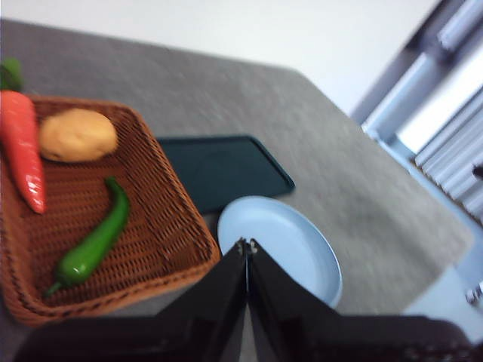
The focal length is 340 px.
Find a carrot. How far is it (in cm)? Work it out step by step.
Location: (23, 150)
Endpoints: (13, 91), (28, 203)
Size in the image = sqrt((28 - 13)**2 + (203 - 91)**2) = 113 px
Physical size ~ 12.8 cm
Distance from the camera = focal length * physical size / size in the image = 340 * 12.8 / 113 = 38.5 cm
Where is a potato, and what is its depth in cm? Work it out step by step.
Location: (78, 135)
Endpoints: (78, 108), (78, 161)
Size in the image = 161 - 108 = 53 px
Physical size ~ 6.5 cm
Distance from the camera = focal length * physical size / size in the image = 340 * 6.5 / 53 = 41.7 cm
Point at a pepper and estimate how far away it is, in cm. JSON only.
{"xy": [92, 242], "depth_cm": 34.4}
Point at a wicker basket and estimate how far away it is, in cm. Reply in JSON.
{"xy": [170, 226], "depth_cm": 41.4}
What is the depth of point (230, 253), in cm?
11.6
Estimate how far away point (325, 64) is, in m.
1.289
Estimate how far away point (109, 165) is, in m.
0.472
